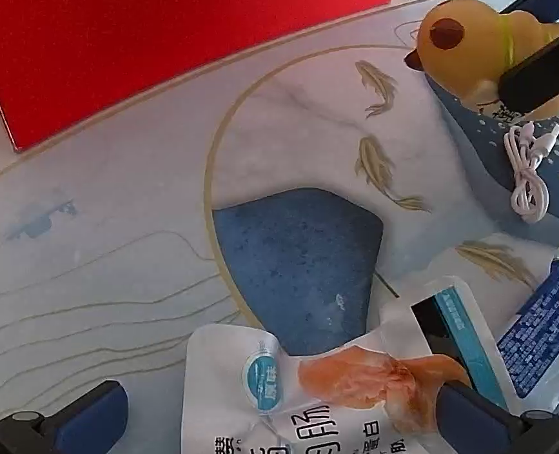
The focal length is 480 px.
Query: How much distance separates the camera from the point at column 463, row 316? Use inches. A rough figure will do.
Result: Around 6 in
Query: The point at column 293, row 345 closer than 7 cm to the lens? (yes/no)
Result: No
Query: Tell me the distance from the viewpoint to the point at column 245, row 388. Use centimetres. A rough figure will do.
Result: Around 15 cm
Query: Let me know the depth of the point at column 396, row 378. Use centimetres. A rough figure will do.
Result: Around 15 cm
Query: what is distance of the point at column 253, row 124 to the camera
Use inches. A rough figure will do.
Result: Around 9 in
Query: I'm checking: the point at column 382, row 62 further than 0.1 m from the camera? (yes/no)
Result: Yes
